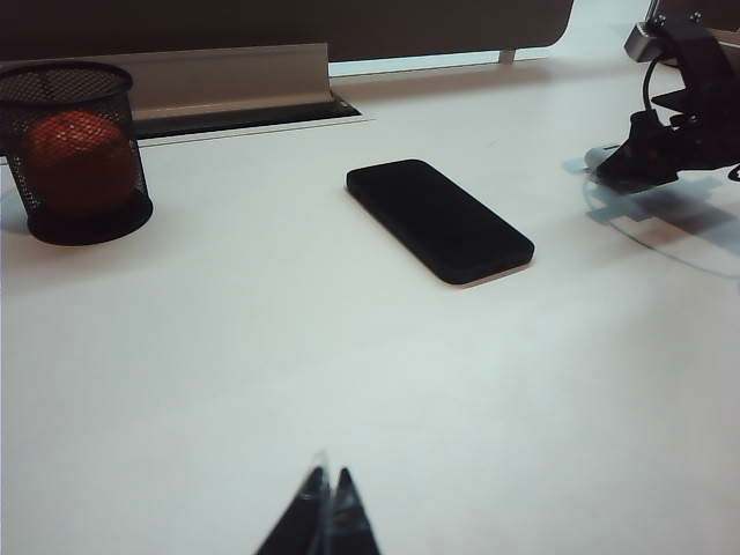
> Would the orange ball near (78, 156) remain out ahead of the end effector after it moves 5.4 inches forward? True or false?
true
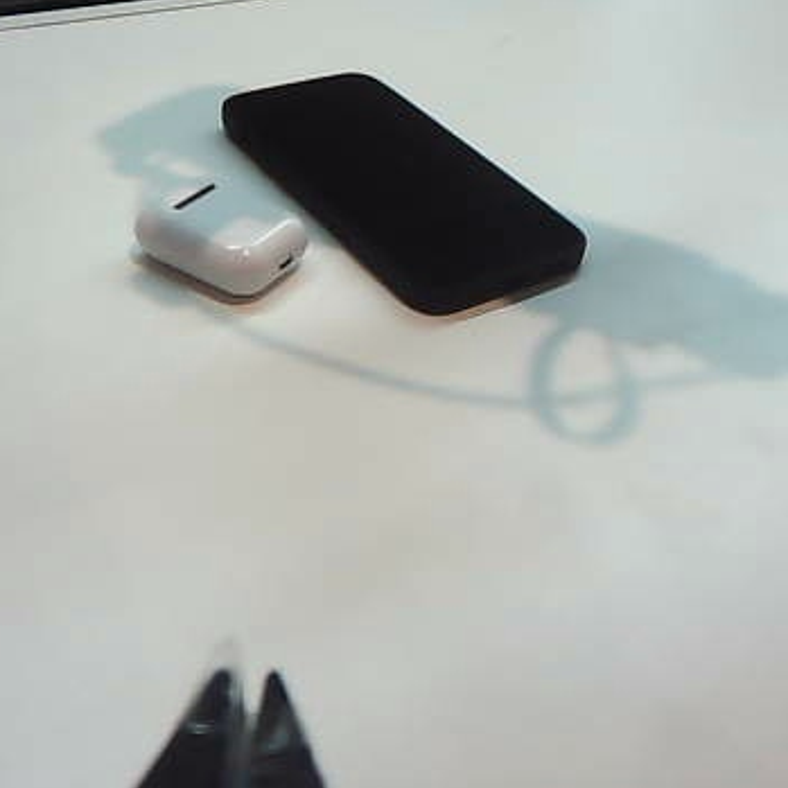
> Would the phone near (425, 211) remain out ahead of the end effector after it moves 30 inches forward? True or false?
false
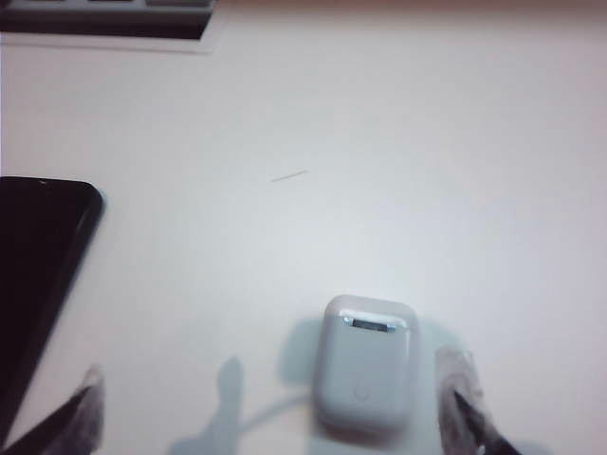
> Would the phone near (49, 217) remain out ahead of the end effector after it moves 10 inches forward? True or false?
false
